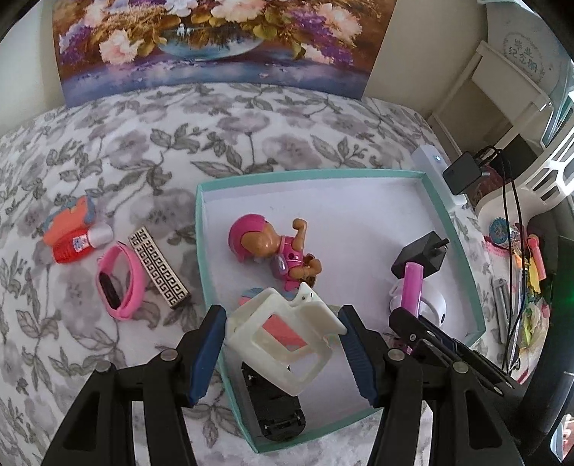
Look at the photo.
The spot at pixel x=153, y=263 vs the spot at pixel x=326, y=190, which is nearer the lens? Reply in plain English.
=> Between the spot at pixel x=326, y=190 and the spot at pixel x=153, y=263, the nearer to the camera turns out to be the spot at pixel x=153, y=263.
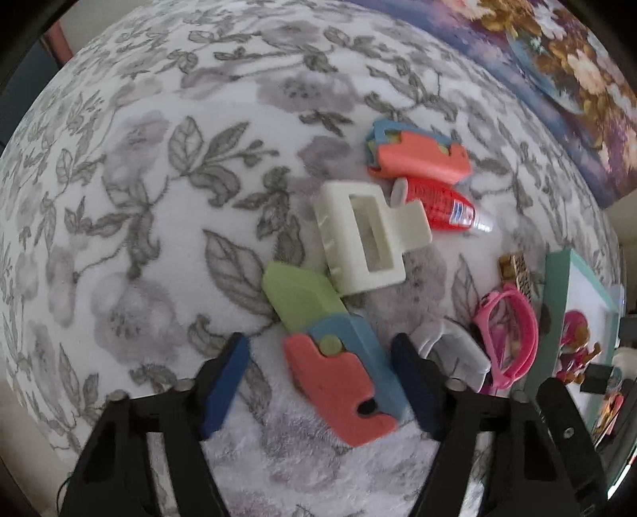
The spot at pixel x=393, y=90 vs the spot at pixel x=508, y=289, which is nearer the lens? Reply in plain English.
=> Between the spot at pixel x=508, y=289 and the spot at pixel x=393, y=90, the nearer to the camera turns out to be the spot at pixel x=508, y=289.
